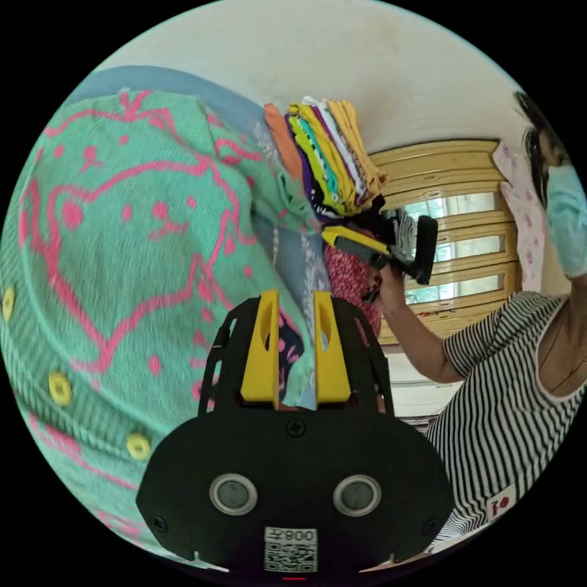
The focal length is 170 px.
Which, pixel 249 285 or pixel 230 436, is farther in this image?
pixel 249 285

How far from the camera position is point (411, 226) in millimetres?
767

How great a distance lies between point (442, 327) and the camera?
1.609 m

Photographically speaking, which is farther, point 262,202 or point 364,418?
point 262,202

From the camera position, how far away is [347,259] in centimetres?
52.8

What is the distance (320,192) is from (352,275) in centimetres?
28.3

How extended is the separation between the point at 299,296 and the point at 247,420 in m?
0.433

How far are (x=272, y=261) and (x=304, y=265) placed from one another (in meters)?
0.150

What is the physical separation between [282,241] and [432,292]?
183.6 cm

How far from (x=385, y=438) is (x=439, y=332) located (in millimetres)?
2383

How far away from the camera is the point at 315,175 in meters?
0.439

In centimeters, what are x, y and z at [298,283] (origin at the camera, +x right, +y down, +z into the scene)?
(0.7, -4.4, 48.2)

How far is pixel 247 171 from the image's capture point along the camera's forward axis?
0.996 ft

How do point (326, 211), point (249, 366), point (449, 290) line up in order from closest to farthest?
point (249, 366)
point (326, 211)
point (449, 290)

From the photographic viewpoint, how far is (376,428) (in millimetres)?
45

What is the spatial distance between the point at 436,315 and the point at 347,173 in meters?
1.975

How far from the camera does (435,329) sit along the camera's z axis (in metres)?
1.654

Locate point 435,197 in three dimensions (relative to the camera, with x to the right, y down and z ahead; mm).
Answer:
(1191, -872, 1025)

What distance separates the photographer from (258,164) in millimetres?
326

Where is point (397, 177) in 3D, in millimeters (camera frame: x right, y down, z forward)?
(867, -1047, 1102)

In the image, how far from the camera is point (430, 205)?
3.606 ft

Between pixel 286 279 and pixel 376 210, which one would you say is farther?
pixel 376 210

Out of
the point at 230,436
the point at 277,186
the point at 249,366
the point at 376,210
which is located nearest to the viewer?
the point at 230,436
